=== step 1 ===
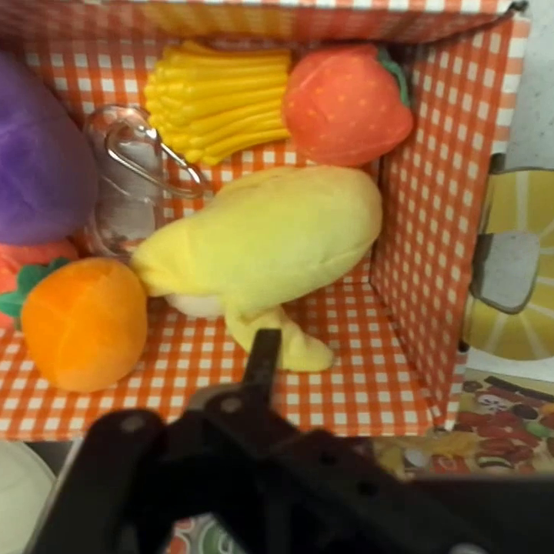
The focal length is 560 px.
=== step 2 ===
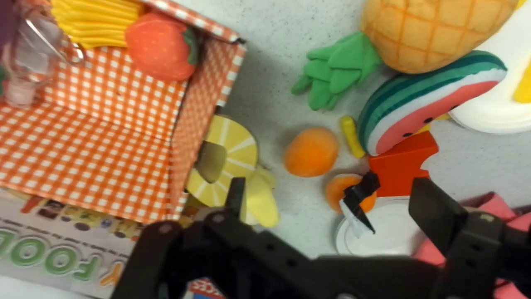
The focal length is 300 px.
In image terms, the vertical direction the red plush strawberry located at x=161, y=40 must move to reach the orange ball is down.
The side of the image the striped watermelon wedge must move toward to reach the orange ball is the left.
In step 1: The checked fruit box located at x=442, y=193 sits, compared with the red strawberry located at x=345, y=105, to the right in the photo.
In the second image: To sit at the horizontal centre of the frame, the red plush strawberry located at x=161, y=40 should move right.
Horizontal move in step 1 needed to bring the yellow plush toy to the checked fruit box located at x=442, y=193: right.
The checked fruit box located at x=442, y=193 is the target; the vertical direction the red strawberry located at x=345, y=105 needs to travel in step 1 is down.
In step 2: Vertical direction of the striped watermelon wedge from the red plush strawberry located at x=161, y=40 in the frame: down
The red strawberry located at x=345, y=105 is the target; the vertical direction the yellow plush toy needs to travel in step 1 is up.
